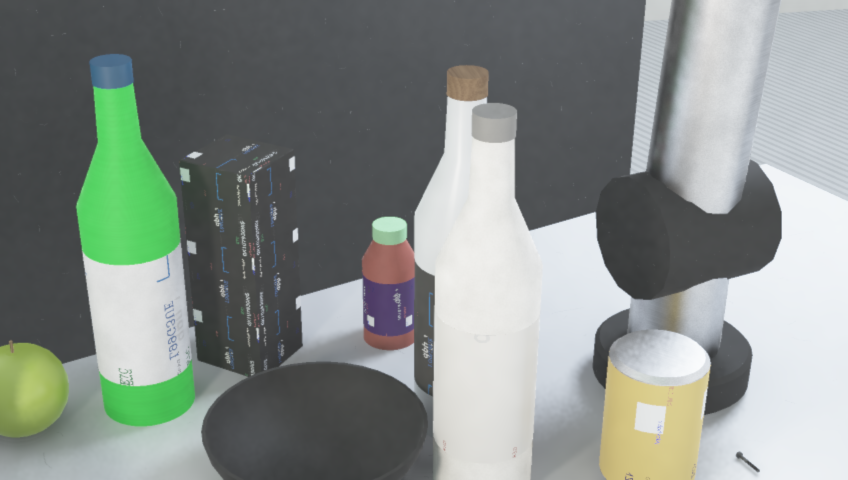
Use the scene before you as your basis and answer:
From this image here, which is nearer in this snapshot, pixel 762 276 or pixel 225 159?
pixel 225 159

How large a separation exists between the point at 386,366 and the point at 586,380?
17.7cm

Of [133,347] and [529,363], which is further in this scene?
[133,347]

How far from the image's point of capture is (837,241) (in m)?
1.30

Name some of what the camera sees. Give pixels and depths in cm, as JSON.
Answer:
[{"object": "box", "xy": [243, 253], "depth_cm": 99.6}]

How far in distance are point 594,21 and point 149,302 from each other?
2.790 ft

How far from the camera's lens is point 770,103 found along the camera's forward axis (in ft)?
11.88

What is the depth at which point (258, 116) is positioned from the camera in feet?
4.50

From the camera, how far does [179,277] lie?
3.148 ft

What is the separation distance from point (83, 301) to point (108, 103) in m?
0.51

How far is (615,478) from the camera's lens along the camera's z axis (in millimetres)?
913

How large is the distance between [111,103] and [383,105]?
0.60 metres

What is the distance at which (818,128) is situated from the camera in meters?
3.44

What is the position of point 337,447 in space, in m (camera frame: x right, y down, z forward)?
(-0.069, 0.165, 0.958)

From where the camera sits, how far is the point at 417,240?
916mm

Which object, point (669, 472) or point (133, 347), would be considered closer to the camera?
point (669, 472)

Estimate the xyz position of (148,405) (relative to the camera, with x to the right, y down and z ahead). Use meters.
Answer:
(-0.225, 0.135, 0.980)

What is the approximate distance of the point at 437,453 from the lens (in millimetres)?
907
